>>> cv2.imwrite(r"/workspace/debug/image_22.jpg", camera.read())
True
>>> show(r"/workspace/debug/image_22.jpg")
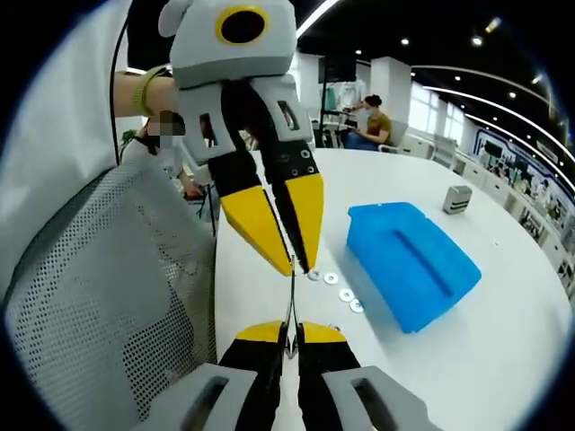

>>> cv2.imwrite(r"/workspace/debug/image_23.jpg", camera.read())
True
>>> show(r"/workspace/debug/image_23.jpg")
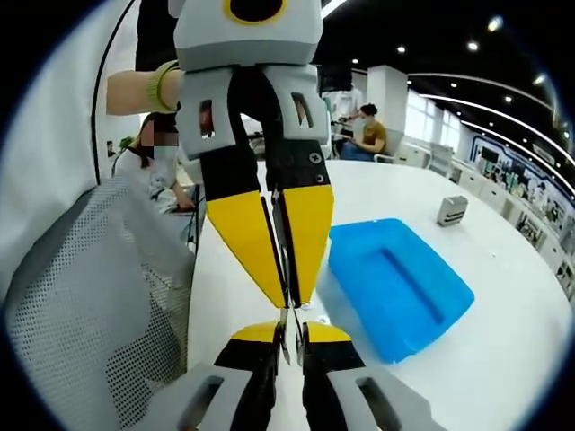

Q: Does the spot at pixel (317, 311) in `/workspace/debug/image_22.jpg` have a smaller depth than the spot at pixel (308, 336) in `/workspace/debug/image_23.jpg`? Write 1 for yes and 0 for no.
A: 0
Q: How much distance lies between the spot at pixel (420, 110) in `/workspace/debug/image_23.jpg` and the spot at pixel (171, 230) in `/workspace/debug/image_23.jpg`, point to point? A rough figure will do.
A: 597 cm.
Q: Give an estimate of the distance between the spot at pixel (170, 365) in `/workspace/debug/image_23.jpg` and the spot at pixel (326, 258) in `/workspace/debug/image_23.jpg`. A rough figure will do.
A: 24 cm.
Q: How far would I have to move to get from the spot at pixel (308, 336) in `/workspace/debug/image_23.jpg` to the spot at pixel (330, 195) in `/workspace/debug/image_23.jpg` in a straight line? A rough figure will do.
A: 7 cm.
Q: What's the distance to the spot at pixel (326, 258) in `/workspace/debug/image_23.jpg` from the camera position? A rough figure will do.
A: 26 cm.
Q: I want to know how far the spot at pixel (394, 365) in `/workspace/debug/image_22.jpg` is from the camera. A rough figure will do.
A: 12 cm.
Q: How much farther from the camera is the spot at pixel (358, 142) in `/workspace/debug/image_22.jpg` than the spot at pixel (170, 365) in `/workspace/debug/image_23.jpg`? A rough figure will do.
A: 164 cm.
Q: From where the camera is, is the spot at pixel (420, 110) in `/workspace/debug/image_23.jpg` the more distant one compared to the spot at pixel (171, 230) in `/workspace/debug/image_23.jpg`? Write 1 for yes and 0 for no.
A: 1
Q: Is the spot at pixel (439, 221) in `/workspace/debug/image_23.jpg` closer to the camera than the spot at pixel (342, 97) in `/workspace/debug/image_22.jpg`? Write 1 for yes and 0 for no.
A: 1
